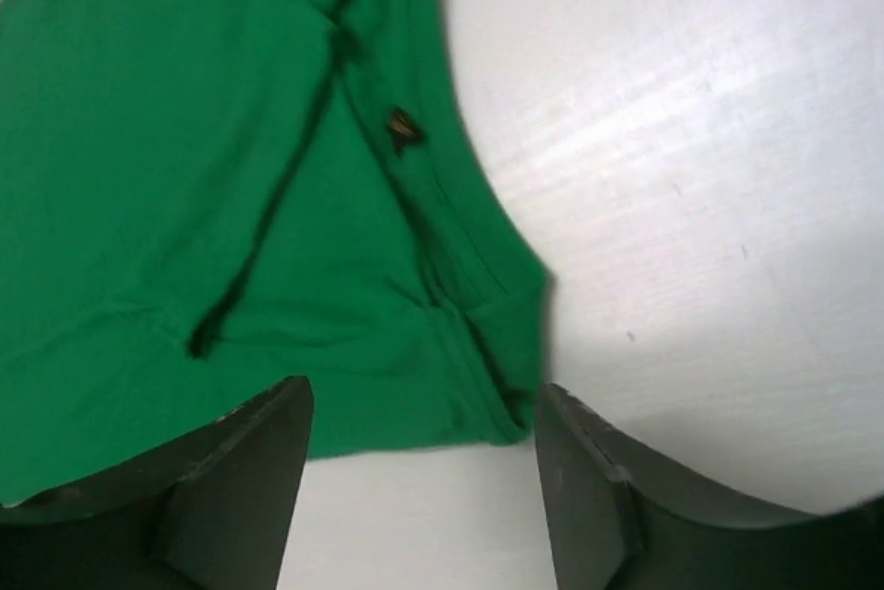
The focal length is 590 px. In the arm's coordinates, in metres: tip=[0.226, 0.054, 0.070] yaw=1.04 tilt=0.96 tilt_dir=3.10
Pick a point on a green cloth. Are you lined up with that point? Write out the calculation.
Green cloth: pixel (202, 220)
Spot straight below the gripper: (520, 369)
Error right in the image: about -0.166 m
Error up in the image: about 0.058 m
Image right, in the arm's axes = (cos(yaw), sin(yaw)) = (cos(1.04), sin(1.04)) = (0.506, 0.862)
Image up, in the arm's axes = (-sin(yaw), cos(yaw)) = (-0.862, 0.506)
Move = error right * image right + error up * image up = -0.166 * (0.506, 0.862) + 0.058 * (-0.862, 0.506) = (-0.134, -0.114) m
Target = tip + move = (0.226, 0.054) + (-0.134, -0.114) = (0.092, -0.060) m
Length of the move = sqrt((-0.134)^2 + (-0.114)^2) = 0.176 m
Lined up (within 0.02 m)? 0.176 >= 0.02, so no
